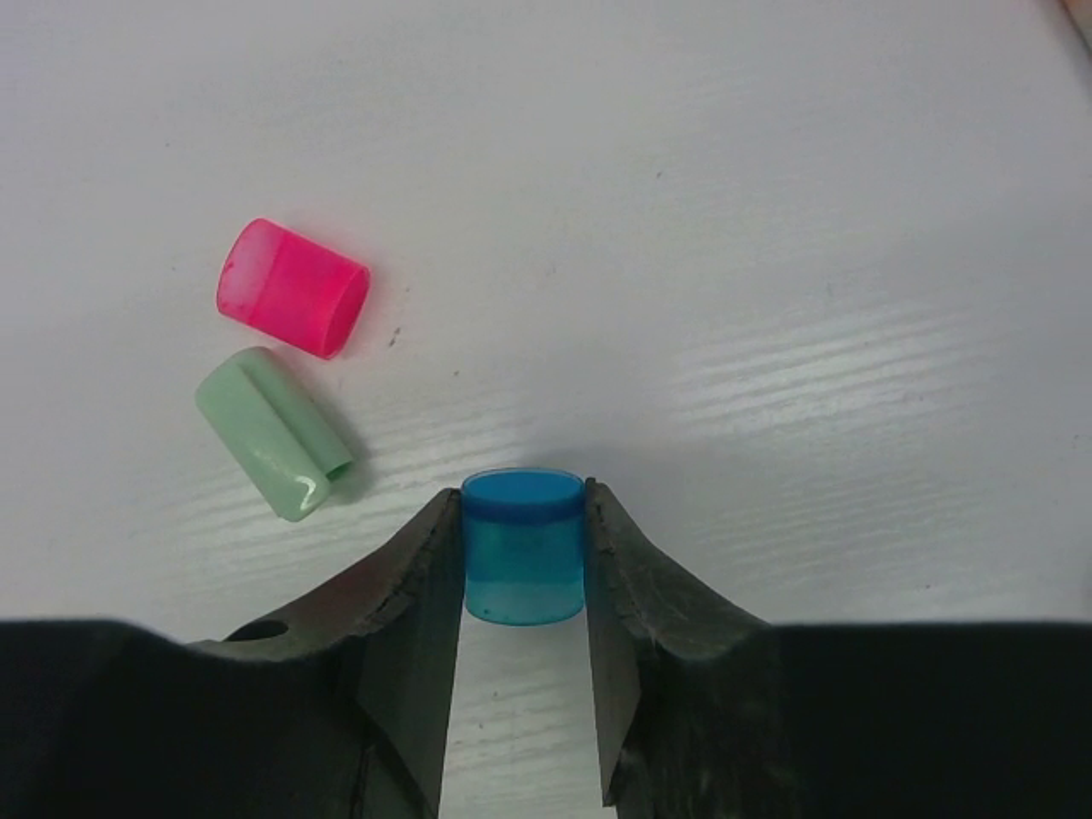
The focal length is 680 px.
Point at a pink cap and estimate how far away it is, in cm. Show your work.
Location: (285, 285)
Edge pixels: (228, 259), (355, 316)
Size in pixels = √((355 - 228)² + (316 - 259)²) = 139 px
Actual size ≈ 3.3 cm
Distance from the camera = focal length × actual size / size in pixels = 680 × 3.3 / 139 = 16.1 cm
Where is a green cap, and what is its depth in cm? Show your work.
Location: (260, 410)
Edge pixels: (223, 362), (325, 497)
Size in pixels = √((325 - 223)² + (497 - 362)²) = 169 px
Actual size ≈ 4.1 cm
Distance from the camera = focal length × actual size / size in pixels = 680 × 4.1 / 169 = 16.5 cm
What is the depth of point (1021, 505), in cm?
15.9
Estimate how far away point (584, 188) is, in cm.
17.0
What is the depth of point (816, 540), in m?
0.163
